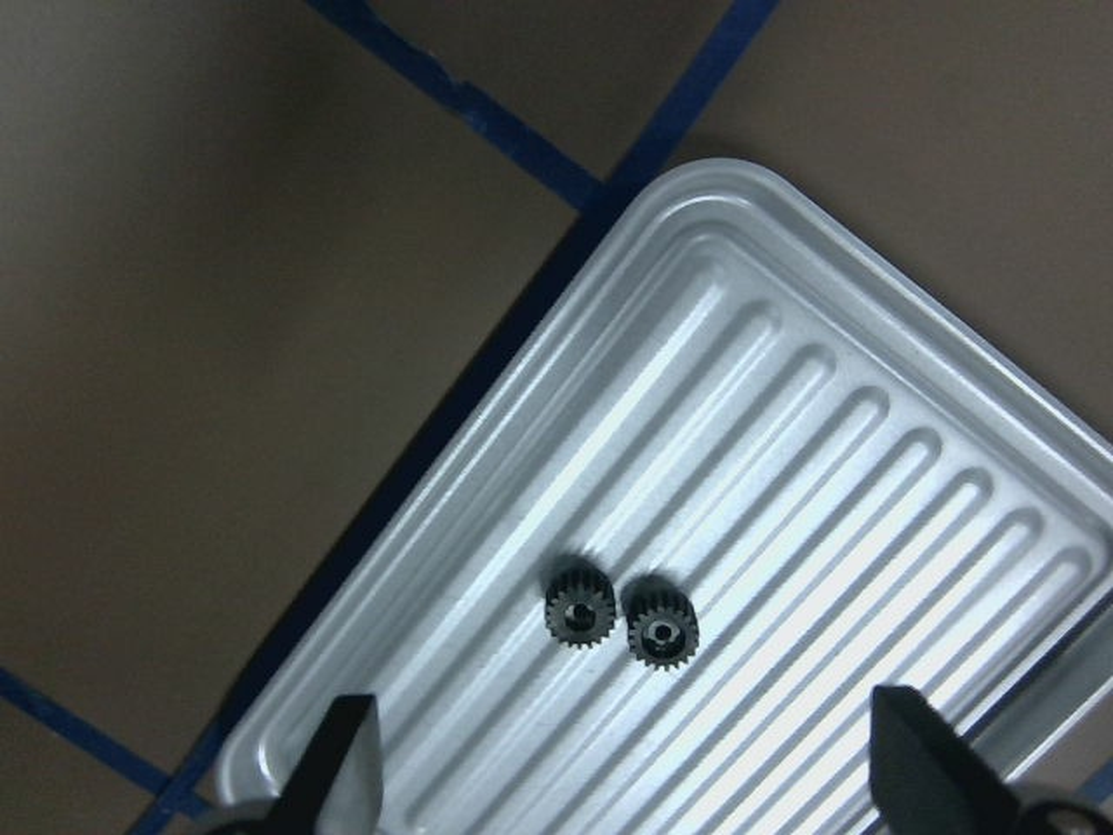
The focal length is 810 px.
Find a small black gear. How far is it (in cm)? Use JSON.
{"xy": [581, 595], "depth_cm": 23.7}
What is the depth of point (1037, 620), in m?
0.247
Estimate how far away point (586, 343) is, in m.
0.233
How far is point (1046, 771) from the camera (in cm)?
26.0
